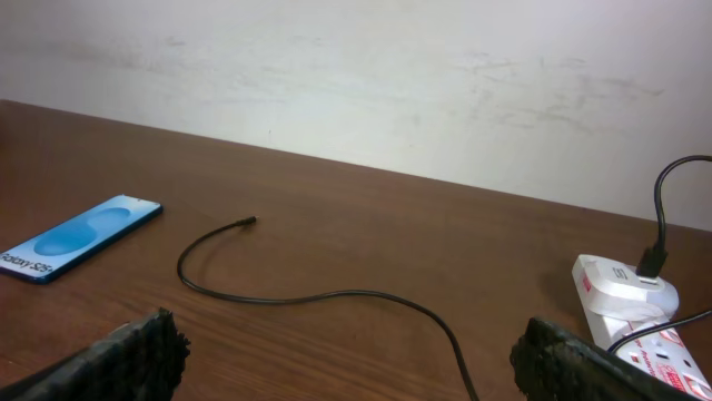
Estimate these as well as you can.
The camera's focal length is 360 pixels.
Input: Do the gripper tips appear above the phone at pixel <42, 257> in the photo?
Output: No
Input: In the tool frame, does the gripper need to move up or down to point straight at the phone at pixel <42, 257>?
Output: Down
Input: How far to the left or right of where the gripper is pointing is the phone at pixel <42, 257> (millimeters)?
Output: Left by 316 mm
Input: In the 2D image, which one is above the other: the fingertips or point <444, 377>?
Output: The fingertips
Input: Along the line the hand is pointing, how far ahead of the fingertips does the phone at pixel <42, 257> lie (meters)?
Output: 0.231 m
